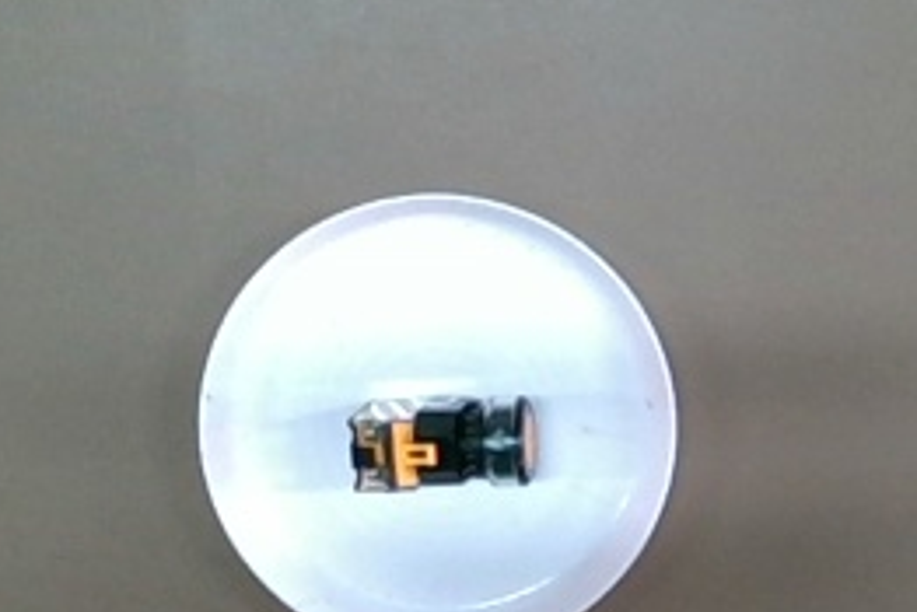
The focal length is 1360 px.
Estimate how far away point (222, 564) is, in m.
0.551
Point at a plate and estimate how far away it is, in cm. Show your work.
Pixel: (432, 295)
Opposite edges: (201, 426), (673, 426)
Size in pixels = 673 − 201 = 472 px
Real size ≈ 18.4 cm
Depth = focal length × real size / size in pixels = 1360 × 18.4 / 472 = 53.0 cm
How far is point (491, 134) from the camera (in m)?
0.523
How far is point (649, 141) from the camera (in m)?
0.525
